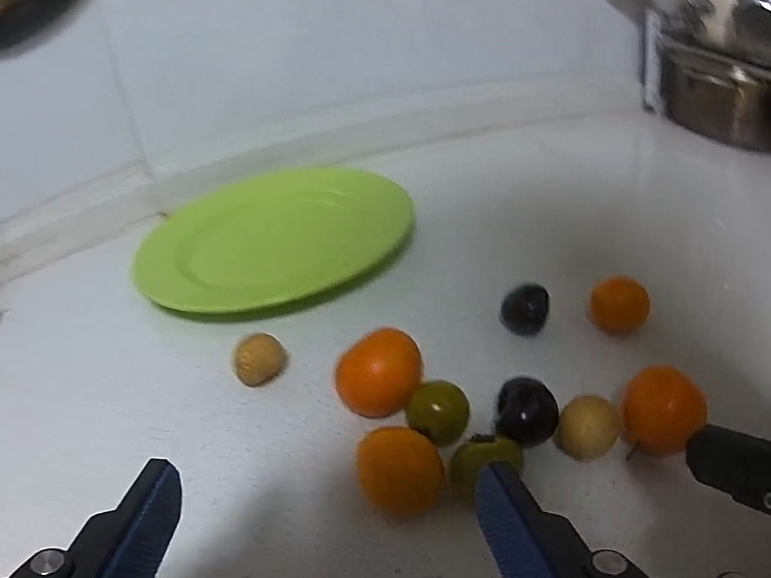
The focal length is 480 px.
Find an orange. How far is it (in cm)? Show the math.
Position in the image: (398, 469)
Edges: (393, 427), (408, 519)
Size in the image = sqrt((408 - 393)^2 + (519 - 427)^2) = 93 px
Real size ≈ 3.6 cm
Depth = focal length * real size / size in the image = 480 * 3.6 / 93 = 18.6 cm
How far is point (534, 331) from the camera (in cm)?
24.2
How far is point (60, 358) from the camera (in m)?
0.307
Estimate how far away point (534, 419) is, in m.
0.180
